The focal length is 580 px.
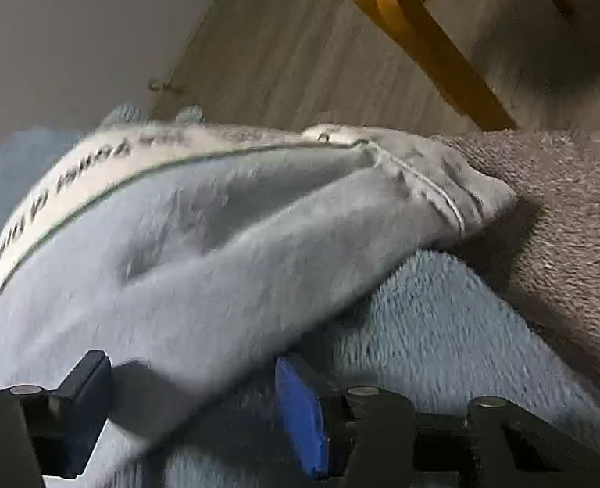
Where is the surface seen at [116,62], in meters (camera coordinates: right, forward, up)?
(-0.709, 2.164, 0.723)

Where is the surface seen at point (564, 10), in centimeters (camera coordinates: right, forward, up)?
(57.5, 107.2, 47.2)

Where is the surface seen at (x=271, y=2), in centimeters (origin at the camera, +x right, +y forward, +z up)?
(-8.6, 216.9, 94.4)

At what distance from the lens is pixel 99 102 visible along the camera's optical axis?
2.115 meters

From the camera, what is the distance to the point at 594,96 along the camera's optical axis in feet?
3.187

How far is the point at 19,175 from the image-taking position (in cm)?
69.2

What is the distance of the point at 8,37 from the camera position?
1877mm

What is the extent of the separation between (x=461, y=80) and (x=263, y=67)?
1.390 meters

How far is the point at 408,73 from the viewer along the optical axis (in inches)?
55.67

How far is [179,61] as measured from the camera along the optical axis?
2.369 meters

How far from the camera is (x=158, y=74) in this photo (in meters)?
2.287

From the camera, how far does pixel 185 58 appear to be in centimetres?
242.3

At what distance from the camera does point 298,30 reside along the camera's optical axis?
6.264ft
